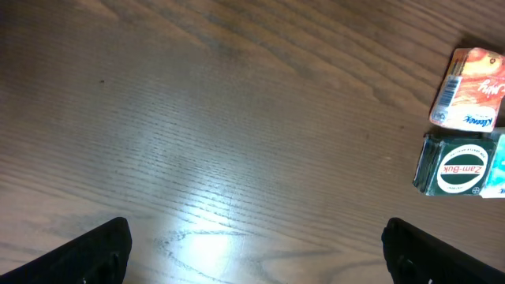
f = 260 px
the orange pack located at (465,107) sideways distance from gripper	Right 20.0 cm
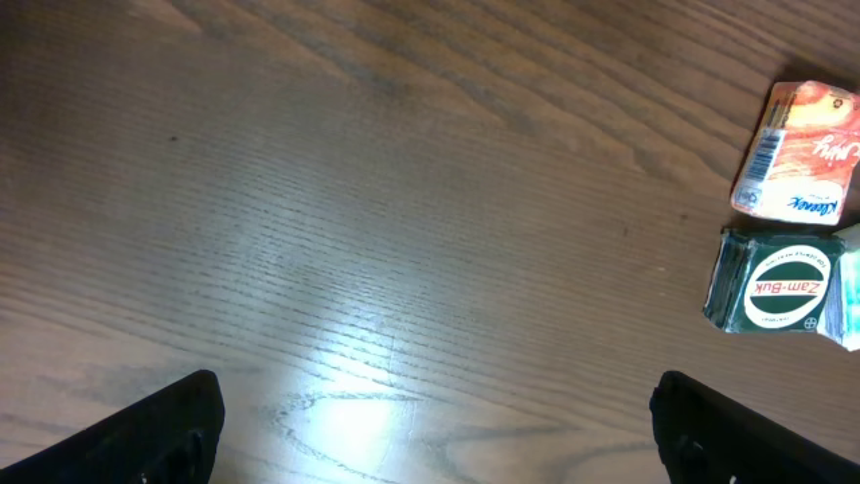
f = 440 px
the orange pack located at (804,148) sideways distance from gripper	Right 20.1 cm
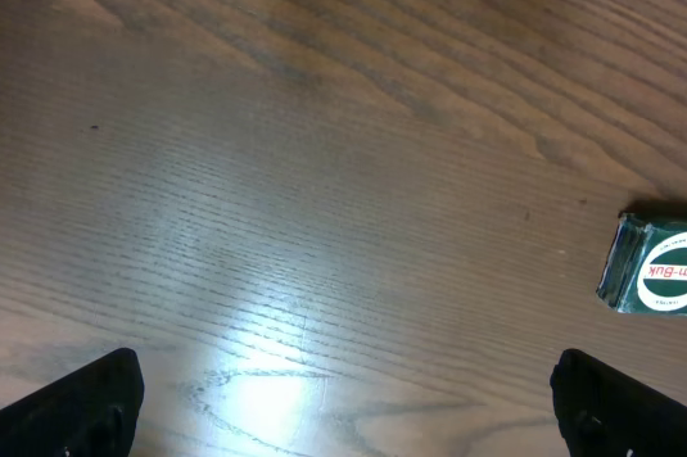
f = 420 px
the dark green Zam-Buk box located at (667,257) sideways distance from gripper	Right 20.3 cm
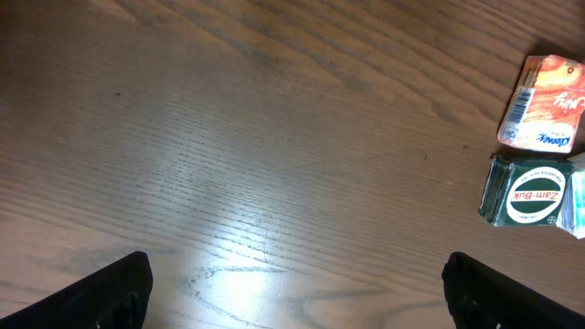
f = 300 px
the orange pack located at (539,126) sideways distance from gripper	Right 20.0 cm
